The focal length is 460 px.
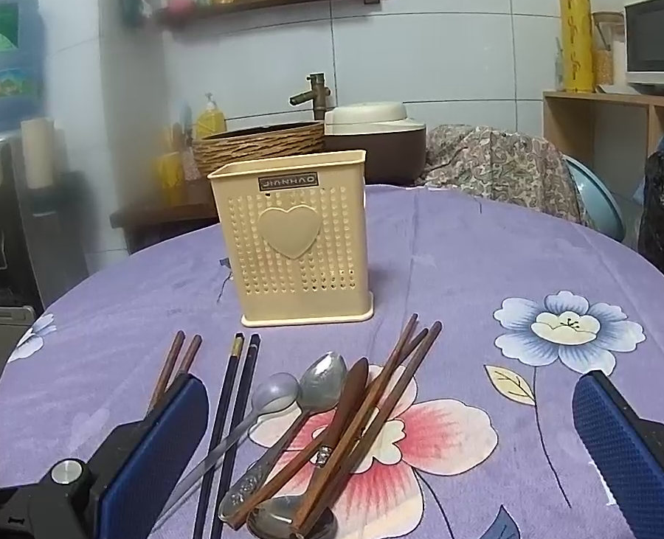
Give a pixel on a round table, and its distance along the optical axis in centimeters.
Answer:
[585,272], 45.9 centimeters

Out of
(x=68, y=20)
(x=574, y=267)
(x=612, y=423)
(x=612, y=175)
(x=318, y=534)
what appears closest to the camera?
(x=612, y=423)

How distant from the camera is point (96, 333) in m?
0.46

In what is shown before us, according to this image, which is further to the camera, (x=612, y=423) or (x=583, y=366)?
(x=583, y=366)

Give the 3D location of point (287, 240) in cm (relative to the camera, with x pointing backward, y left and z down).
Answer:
(-41.0, 4.1, -2.6)

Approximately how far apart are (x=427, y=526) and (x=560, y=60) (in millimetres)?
1522

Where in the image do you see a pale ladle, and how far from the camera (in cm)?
(249, 420), 31.7 cm

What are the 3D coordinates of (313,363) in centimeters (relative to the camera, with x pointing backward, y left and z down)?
(-37.9, 1.7, 8.0)

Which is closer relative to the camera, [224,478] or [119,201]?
[224,478]

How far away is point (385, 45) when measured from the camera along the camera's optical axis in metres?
1.32

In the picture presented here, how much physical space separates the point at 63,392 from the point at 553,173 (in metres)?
1.05

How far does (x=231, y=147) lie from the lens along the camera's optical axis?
41.18 inches

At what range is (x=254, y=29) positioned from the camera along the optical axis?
52.16 inches

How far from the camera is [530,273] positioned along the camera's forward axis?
18.89 inches

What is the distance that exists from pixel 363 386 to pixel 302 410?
4.8 centimetres

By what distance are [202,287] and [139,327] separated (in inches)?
4.27

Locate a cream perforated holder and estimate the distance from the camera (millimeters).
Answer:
(294,240), 410 millimeters

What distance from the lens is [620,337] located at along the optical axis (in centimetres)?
33.7

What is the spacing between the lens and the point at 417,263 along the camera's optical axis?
0.55 meters

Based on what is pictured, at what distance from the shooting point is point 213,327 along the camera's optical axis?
1.498ft
